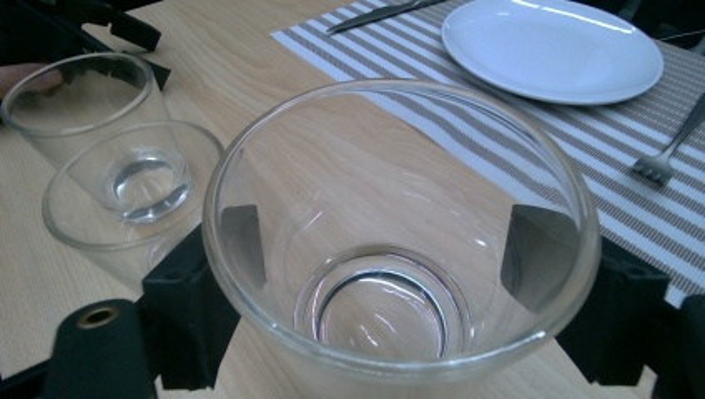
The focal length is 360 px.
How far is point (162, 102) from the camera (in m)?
0.21
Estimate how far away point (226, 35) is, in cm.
39.6
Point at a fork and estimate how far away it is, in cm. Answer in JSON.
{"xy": [660, 162], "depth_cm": 26.3}
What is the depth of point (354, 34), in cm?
39.5
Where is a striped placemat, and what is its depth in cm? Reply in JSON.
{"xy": [631, 210], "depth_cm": 24.4}
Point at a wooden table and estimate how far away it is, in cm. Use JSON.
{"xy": [241, 68], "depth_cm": 35.6}
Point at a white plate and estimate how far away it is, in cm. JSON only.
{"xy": [554, 50], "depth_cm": 35.9}
